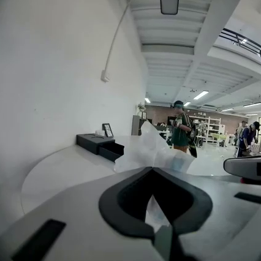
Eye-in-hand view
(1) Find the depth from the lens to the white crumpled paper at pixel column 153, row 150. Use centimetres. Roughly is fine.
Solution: About 12 centimetres.
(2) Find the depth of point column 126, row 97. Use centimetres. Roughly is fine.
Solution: About 134 centimetres.
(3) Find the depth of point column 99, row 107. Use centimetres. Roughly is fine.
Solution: About 83 centimetres.
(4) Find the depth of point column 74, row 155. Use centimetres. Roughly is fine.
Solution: About 47 centimetres.
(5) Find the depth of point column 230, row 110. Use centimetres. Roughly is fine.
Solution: About 290 centimetres.
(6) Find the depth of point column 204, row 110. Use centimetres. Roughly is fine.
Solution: About 352 centimetres.
